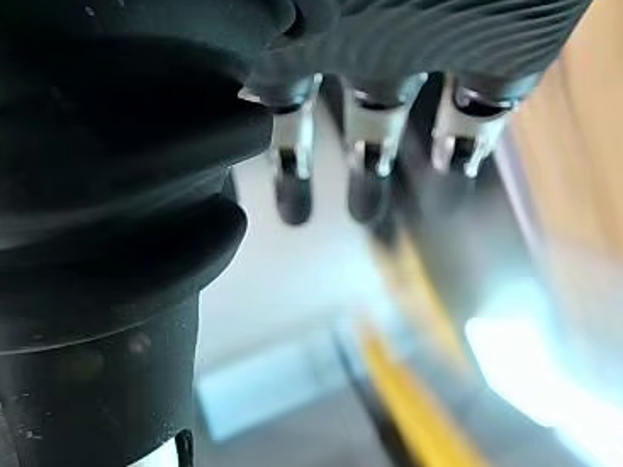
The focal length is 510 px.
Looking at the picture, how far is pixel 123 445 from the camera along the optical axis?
0.223ft

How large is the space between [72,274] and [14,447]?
2.6 centimetres

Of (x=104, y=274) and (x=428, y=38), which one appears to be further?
(x=428, y=38)

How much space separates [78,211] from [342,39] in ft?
0.199

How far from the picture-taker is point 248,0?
0.213 ft

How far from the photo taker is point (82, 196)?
5.5cm

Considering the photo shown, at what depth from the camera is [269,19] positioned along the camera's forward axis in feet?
0.228

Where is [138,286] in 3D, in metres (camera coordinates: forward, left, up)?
(0.060, 0.021, -0.006)

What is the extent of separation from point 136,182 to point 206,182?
0.45 inches

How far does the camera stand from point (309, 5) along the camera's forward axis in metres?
0.073

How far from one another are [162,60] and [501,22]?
5.9 cm

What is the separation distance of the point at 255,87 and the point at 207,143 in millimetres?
67

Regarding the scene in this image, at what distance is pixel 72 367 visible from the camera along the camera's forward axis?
0.061 m

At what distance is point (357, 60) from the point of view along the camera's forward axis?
0.102 meters

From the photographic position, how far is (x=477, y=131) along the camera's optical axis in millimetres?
155

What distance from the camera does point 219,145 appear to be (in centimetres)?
6.4

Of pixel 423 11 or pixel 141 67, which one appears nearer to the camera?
pixel 141 67

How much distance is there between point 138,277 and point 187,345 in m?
0.020

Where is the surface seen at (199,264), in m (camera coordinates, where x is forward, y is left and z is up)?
(0.065, 0.014, -0.004)

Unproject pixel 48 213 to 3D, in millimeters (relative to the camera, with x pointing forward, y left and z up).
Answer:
(54, 28, 2)
